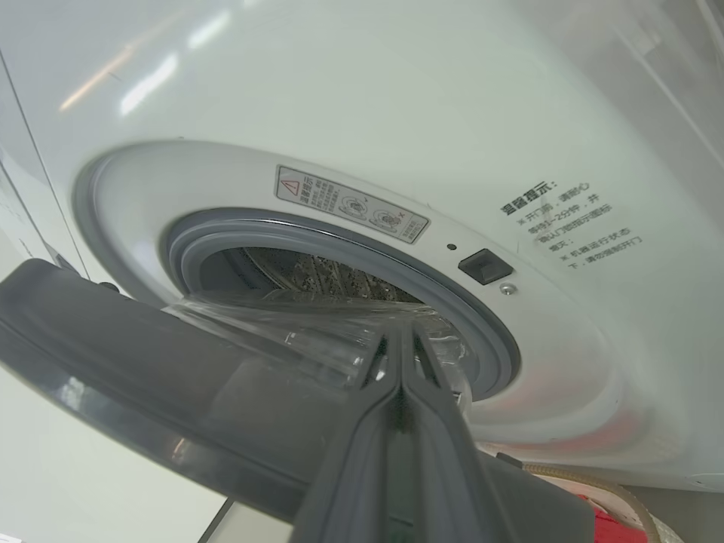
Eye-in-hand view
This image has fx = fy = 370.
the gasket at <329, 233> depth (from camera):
20.4 centimetres.
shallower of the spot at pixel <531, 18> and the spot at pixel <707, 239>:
The spot at pixel <531, 18>.
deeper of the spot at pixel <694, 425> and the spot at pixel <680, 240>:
The spot at pixel <694, 425>.
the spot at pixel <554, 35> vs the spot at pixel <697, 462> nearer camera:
The spot at pixel <554, 35>.
